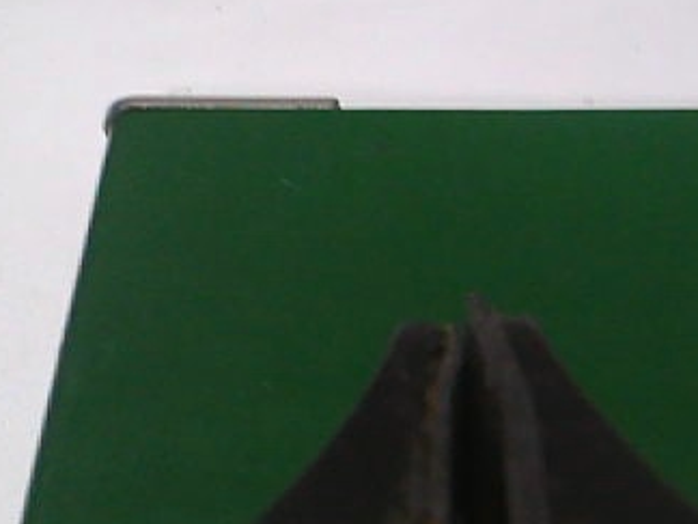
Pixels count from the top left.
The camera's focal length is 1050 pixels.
greater camera distance (pixel (395, 497), pixel (151, 266)) = Pixel (151, 266).
range to pixel (289, 378) = 30.7 centimeters.
pixel (470, 262) z distance from camera = 32.7 centimeters.
lens-to-pixel (363, 89) distance = 46.6 centimeters.
z offset pixel (347, 35) from pixel (210, 106) = 11.9 centimeters.
